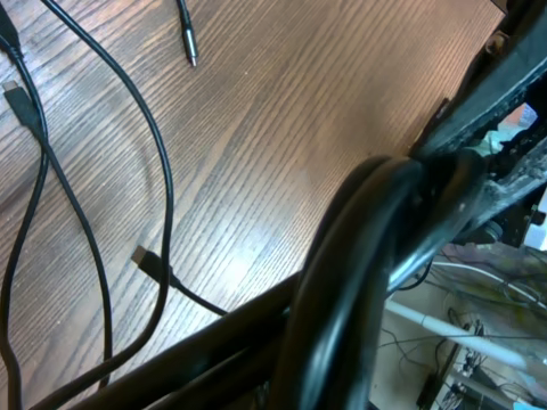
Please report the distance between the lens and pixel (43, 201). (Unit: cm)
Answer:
Its depth is about 27.4 centimeters.
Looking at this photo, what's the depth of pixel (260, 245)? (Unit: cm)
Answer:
It's roughly 38.0 centimeters from the lens.
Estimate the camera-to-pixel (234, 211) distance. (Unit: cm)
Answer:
35.8 centimeters or so.
